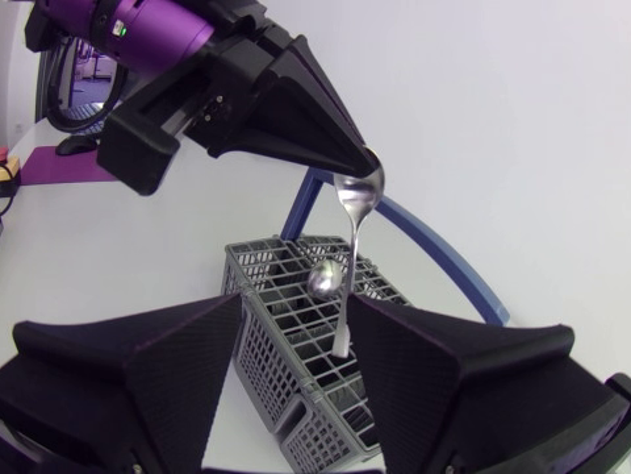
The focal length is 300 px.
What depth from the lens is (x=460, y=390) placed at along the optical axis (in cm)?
4.8

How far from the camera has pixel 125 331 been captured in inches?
2.33

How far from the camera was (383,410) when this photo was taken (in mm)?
85

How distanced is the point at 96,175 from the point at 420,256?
752mm

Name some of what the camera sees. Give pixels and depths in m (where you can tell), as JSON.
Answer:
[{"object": "silver spoon", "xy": [352, 212]}, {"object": "basket", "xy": [280, 302], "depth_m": 0.233}]

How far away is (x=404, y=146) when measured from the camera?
2.465ft

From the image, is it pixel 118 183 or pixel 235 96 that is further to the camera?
pixel 118 183

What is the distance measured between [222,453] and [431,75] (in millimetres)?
845

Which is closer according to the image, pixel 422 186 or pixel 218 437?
pixel 218 437

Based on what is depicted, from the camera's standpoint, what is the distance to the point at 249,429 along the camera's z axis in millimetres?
236

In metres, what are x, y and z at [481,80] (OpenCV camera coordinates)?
(0.395, -0.355, 0.550)

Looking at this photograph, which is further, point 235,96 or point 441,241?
point 441,241

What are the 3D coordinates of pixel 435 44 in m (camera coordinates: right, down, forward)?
(0.325, -0.497, 0.619)

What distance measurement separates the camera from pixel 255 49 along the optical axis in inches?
3.87

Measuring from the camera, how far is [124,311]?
0.963 feet

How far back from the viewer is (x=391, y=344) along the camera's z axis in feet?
0.267

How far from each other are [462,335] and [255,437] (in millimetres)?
251

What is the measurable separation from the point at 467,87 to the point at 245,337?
698 mm
